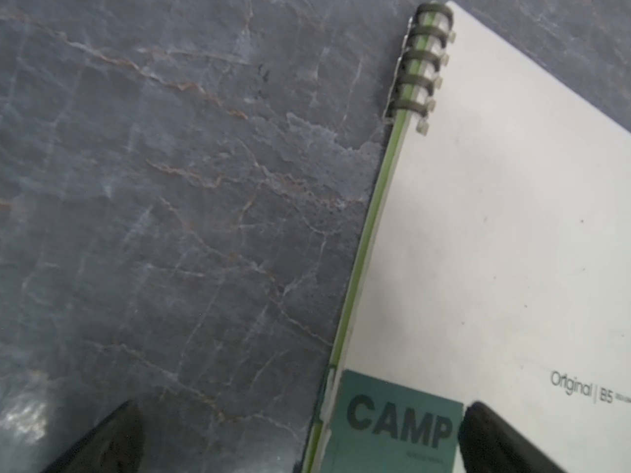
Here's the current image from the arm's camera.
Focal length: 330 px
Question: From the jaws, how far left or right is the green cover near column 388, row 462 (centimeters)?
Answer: I'd say 3.0 cm to the right.

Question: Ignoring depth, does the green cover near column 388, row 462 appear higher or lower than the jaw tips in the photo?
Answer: In the photo, the green cover near column 388, row 462 appears lower than the jaw tips.

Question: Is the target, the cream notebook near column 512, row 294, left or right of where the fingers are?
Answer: Right, I think.

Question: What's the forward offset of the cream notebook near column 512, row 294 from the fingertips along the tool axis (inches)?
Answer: That'd be 2.2 in.

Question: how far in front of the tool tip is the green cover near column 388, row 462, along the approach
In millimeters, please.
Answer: 9 mm or so.

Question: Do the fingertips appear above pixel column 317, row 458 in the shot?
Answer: Yes.

